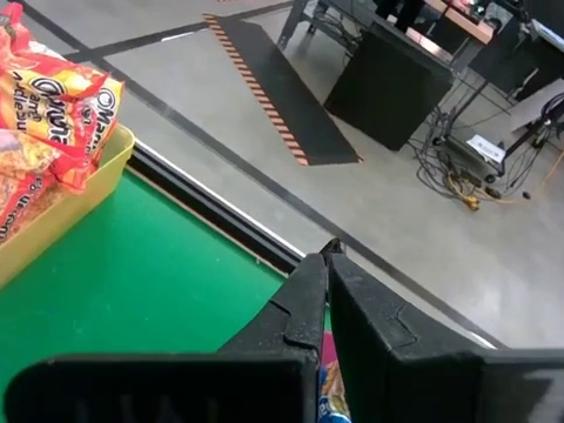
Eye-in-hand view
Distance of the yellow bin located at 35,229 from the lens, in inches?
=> about 12.1 inches
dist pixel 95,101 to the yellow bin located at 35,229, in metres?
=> about 0.119 metres
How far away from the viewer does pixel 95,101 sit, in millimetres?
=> about 340 millimetres
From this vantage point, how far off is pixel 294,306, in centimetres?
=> about 7.4 centimetres
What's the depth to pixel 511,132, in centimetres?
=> about 348.7 centimetres
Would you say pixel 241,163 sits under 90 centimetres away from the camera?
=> no
